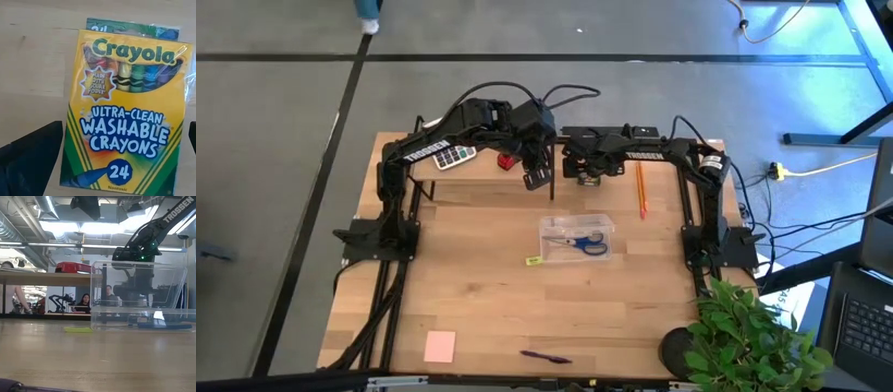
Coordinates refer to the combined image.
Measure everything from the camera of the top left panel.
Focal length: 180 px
**Quick one: fingertip distance to the yellow-green crayon box at pixel 127,111, in mm?**
roughly 10 mm

